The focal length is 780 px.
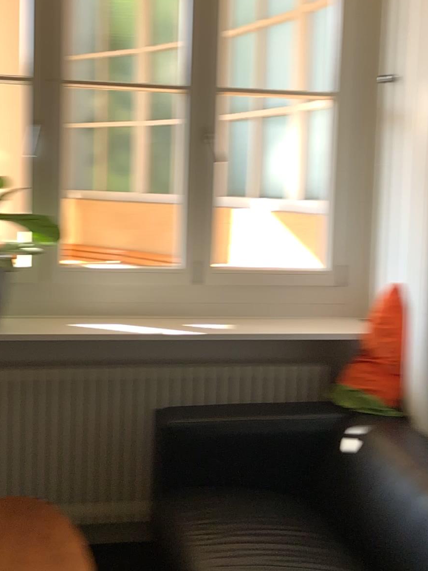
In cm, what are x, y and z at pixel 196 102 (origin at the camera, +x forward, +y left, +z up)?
(305, 7, 73)

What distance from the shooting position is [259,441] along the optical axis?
268 cm

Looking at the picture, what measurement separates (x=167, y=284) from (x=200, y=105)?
73 centimetres

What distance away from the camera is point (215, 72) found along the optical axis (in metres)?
3.05

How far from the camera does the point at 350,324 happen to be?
10.3ft

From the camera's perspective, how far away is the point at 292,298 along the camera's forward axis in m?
3.27

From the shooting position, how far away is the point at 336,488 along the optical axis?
2585mm

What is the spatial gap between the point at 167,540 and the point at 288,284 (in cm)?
130

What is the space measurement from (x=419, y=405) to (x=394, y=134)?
1026 mm

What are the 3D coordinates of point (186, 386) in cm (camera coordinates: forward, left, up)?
(308, 11, -40)

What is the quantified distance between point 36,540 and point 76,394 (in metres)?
0.81

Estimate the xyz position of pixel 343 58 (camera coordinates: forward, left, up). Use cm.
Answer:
(322, -54, 95)

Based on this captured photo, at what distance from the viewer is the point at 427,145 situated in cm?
267

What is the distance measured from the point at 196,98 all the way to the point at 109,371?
1.13 meters

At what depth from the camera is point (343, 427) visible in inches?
107

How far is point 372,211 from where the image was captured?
10.5 feet

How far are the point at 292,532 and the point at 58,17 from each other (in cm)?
206

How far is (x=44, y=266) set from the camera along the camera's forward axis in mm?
3024
